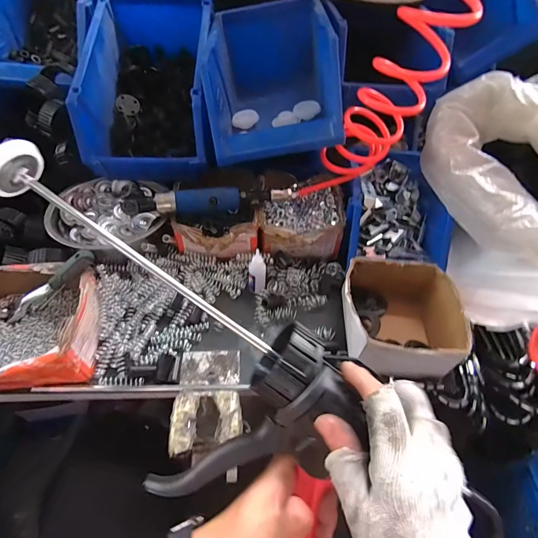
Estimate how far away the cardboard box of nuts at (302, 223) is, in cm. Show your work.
Opposite edges: (259, 223), (345, 223)
Actual span ≈ 14.8 cm
Span in the image = 345 - 259 = 86 px
Focal length ≈ 330 px
Distance from the camera = focal length · actual span / span in the image = 330 · 14.8 / 86 = 56.8 cm
